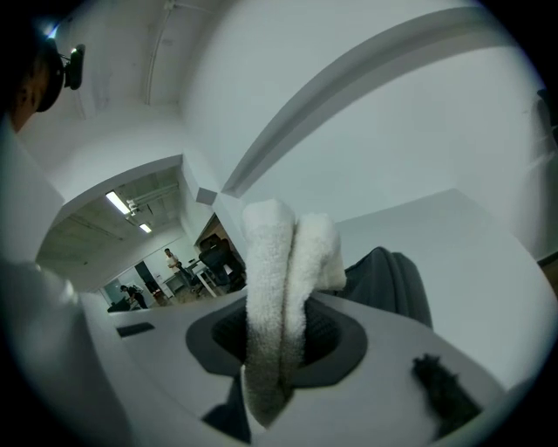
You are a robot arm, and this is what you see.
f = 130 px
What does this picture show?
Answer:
It is a tilted wide-angle view from a gripper, with a fuzzy white object in front of a black part on a white surface and a room with people in the background.
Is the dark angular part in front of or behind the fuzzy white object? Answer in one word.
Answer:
Behind
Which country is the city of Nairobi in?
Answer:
Kenya
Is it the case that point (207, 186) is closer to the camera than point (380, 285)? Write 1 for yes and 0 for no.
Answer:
0
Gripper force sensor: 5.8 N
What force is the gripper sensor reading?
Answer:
The gripper force sensor reads 5.8 N.
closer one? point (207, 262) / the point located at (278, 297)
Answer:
the point located at (278, 297)
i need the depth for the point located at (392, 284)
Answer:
121mm
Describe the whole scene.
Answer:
A fuzzy white object stands up in the middle of the view, in front of a dark angular part, with a black object behind it on a pale surface. Large white walls rise around it, and the view is tilted and dark at the corners. On the left, an opening leads to a room with ceiling lights, people and furniture.
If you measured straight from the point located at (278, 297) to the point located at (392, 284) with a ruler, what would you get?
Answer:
147mm
